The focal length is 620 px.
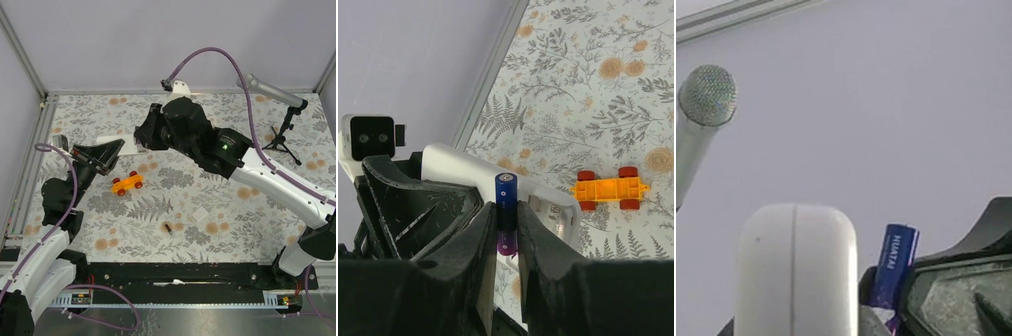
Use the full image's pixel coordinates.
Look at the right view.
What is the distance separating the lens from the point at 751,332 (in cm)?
7.8

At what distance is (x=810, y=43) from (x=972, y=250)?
796mm

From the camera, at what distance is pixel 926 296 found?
18.4cm

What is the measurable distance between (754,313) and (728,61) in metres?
0.937

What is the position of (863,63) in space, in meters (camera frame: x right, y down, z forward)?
(0.029, -0.160, 0.996)

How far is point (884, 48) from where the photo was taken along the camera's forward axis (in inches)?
39.60

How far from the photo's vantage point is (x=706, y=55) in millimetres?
981

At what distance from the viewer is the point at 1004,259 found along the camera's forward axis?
8.43 inches

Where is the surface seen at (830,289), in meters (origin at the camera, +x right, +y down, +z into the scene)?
(-0.002, 0.016, 0.079)

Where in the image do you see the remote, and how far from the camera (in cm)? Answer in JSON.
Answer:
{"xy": [796, 320], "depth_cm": 7.7}

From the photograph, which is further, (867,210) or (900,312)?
(867,210)

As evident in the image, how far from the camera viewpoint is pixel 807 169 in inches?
37.18

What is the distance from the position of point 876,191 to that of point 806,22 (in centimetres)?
29.4

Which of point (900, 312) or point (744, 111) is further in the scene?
point (744, 111)

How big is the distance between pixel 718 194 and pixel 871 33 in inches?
13.88

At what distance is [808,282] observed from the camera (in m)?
0.079

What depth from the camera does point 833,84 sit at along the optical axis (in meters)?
0.984

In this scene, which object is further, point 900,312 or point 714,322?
point 714,322
